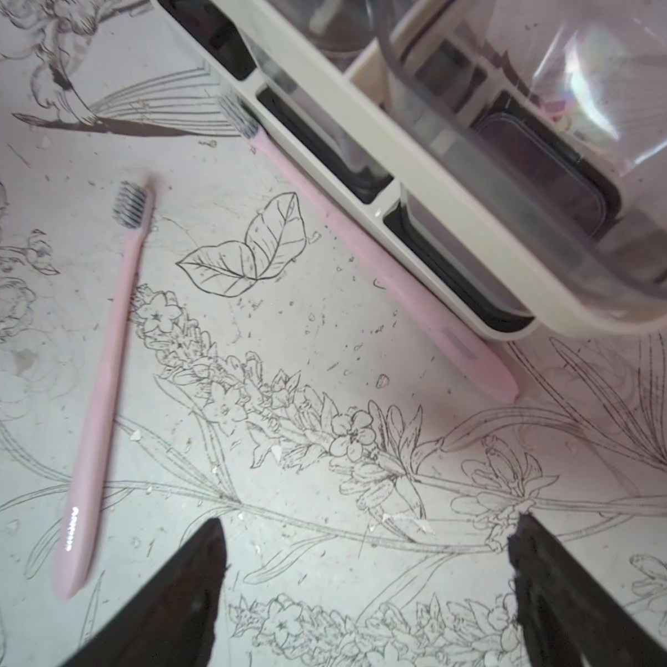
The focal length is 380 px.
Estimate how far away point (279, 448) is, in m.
0.17
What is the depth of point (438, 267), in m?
0.16
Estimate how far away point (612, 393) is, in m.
0.17
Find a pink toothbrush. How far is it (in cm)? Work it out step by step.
Location: (134, 202)
Edges: (66, 598), (137, 185)
Apparent size = √((137 − 66)² + (598 − 185)²) = 419 px
Actual size ≈ 18.5 cm
Distance from the camera = focal length × actual size / apparent size = 380 × 18.5 / 419 = 16.8 cm
